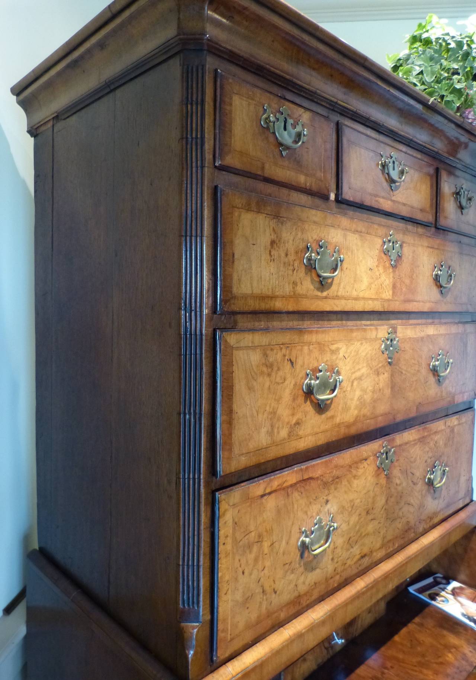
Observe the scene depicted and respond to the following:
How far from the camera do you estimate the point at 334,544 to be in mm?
897

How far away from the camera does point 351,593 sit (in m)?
0.91

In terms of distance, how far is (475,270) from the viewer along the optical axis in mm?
1318

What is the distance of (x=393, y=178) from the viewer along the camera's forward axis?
0.99m

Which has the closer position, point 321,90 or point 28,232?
point 321,90

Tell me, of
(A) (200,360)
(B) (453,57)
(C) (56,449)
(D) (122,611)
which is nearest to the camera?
(A) (200,360)

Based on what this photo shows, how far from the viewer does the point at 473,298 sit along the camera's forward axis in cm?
132

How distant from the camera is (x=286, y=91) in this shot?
0.77 meters

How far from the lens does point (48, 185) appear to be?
0.96 meters

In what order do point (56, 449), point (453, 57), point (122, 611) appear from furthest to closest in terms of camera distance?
point (453, 57), point (56, 449), point (122, 611)

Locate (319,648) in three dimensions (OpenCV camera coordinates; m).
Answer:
(0.19, 0.73, 1.20)

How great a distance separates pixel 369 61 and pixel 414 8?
45.9 inches

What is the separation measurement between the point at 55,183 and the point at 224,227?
43 cm

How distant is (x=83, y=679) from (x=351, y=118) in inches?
42.3

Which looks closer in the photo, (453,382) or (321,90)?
(321,90)

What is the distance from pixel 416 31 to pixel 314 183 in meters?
0.72

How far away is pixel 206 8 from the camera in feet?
2.08

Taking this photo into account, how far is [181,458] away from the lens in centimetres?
68

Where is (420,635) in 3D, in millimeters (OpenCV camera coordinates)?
(439, 715, 1224)

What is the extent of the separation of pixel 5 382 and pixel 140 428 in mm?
432

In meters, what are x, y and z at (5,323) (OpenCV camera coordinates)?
(-0.47, -0.03, 1.02)

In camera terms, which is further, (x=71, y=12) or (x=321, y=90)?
(x=71, y=12)

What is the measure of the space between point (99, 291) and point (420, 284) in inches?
26.8
